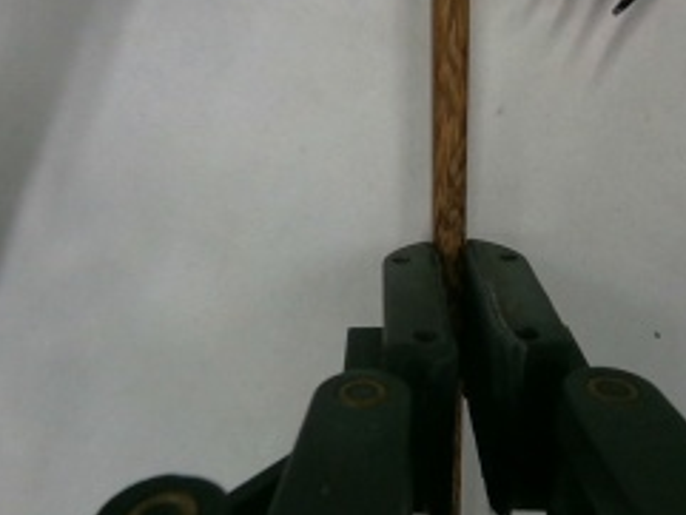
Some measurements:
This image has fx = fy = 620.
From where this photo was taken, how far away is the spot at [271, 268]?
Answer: 4.4 inches.
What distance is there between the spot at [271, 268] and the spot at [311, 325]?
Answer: 0.5 inches.
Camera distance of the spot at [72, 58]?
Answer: 4.4 inches.
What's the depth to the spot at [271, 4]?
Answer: 4.2 inches.
